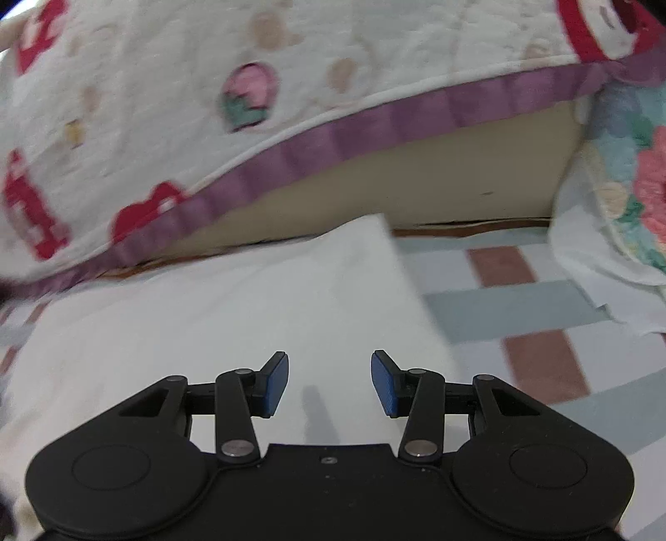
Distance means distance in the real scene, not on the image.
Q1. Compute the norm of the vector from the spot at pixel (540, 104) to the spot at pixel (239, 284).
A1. 37.2 cm.

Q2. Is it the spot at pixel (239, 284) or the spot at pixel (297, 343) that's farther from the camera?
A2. The spot at pixel (239, 284).

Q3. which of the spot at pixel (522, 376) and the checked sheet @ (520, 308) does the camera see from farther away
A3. The checked sheet @ (520, 308).

